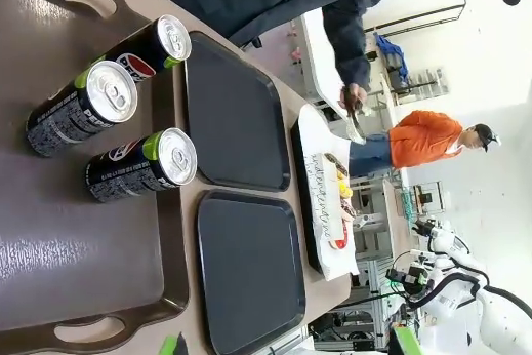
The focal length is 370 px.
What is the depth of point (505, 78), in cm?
326.7
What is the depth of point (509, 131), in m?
3.454
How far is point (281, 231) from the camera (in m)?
0.750
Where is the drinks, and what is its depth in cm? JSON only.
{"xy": [140, 165], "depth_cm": 31.1}
